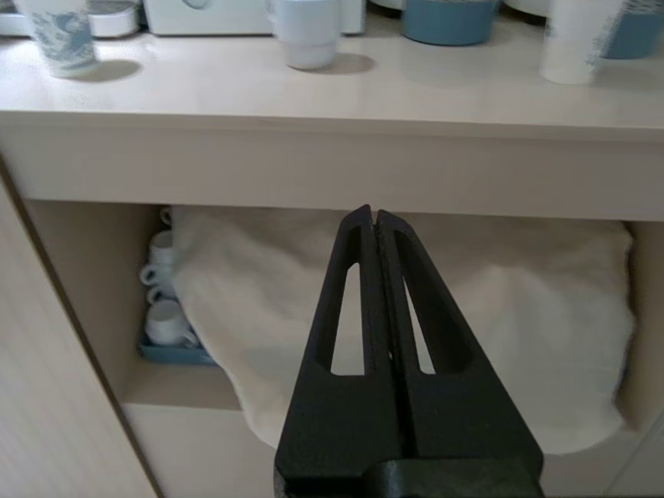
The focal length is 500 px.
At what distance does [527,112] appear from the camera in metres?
0.458

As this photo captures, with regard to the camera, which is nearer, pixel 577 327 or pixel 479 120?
pixel 479 120

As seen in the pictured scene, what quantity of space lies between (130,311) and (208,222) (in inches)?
7.55

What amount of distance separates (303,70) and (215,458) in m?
0.671

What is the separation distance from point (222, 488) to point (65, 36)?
0.803 metres

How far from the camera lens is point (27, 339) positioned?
2.211 ft

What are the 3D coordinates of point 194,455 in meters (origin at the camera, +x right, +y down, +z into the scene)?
(-0.239, 0.359, 0.867)

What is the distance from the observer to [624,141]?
17.47 inches

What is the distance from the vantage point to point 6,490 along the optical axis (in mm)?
974

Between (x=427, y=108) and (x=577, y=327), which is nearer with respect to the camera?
(x=427, y=108)

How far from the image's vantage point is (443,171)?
0.477 m

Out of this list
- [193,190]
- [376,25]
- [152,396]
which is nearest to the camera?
[193,190]

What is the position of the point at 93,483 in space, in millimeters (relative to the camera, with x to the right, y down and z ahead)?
(-449, 443, 934)

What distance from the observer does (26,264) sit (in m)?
0.582

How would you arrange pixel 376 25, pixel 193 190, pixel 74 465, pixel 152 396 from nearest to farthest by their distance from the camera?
pixel 193 190 < pixel 376 25 < pixel 152 396 < pixel 74 465

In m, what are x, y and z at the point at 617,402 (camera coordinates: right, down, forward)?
(0.445, 0.239, 0.770)

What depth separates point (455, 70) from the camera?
0.548 meters

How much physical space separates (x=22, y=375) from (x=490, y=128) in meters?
0.725

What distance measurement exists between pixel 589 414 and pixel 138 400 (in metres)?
0.692

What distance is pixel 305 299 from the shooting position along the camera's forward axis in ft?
2.472

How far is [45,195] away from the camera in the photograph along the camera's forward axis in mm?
537

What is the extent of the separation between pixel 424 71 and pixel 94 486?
3.085 feet

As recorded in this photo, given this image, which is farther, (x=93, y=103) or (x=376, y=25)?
(x=376, y=25)
